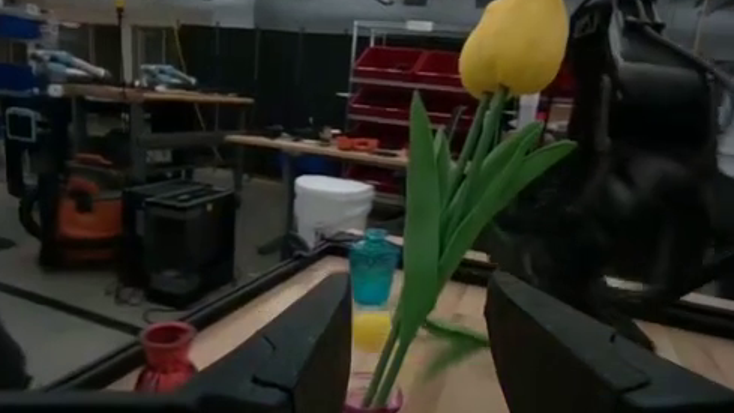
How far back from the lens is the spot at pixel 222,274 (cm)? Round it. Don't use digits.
two hundred seventy-two centimetres
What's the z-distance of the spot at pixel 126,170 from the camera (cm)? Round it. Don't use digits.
three hundred thirty-two centimetres
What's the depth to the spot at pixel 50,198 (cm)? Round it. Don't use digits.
two hundred seventy-two centimetres
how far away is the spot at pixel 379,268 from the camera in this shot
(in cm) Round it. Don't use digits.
sixty-five centimetres
